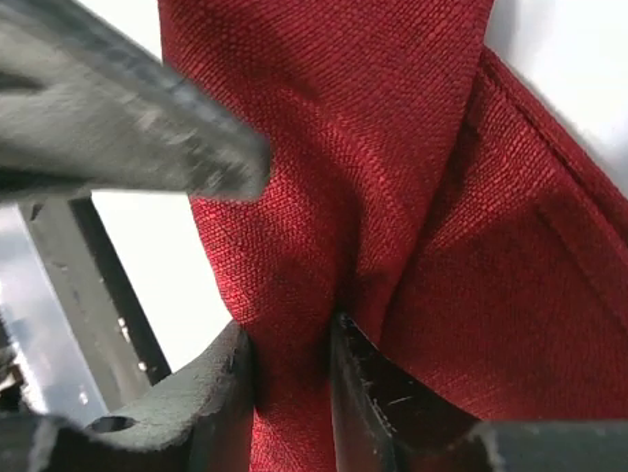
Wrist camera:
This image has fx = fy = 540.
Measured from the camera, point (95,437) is 1.6 inches away.
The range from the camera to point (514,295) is 4.9 inches.
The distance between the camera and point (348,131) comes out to 4.6 inches.
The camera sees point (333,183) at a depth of 4.7 inches.
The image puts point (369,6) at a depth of 4.4 inches.
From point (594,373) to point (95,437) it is 4.3 inches.
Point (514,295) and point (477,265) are 0.4 inches apart.
